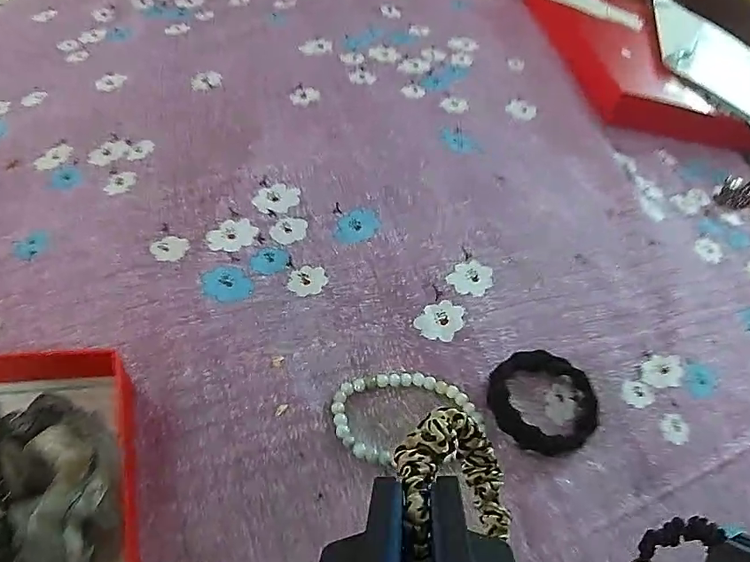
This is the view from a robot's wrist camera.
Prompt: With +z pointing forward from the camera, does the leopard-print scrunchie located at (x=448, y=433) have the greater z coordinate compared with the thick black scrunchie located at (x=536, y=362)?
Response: no

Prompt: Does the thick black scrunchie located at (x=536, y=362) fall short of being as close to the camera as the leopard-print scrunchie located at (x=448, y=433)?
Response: yes

